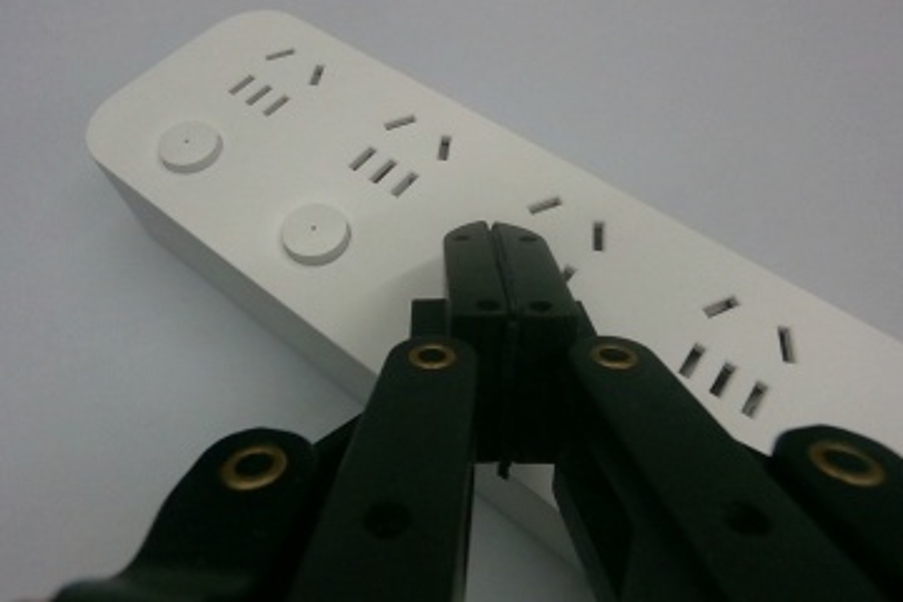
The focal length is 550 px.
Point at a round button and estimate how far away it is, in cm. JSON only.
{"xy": [191, 144], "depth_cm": 12.7}
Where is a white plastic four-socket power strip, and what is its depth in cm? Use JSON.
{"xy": [294, 164], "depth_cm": 12.6}
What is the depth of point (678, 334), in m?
0.105
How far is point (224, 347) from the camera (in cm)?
13.8
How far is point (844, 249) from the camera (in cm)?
15.1
